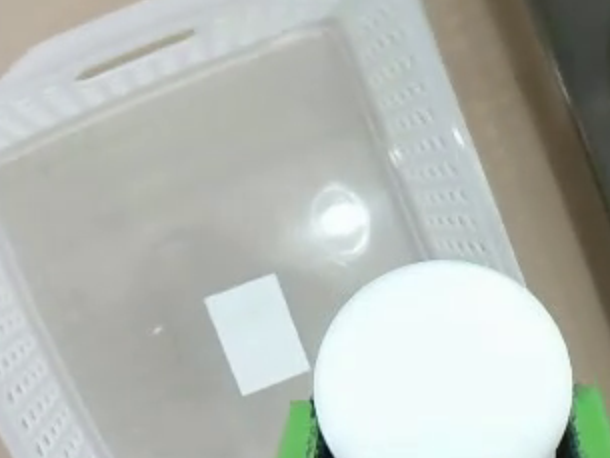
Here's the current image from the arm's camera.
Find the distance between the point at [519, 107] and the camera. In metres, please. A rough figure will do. 0.35 m
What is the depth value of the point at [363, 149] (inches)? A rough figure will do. 13 in
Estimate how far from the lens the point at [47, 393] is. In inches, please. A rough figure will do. 12 in
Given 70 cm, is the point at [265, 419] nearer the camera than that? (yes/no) yes
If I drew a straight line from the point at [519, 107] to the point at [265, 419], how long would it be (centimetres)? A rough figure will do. 20 cm
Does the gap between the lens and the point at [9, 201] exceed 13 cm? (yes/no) yes
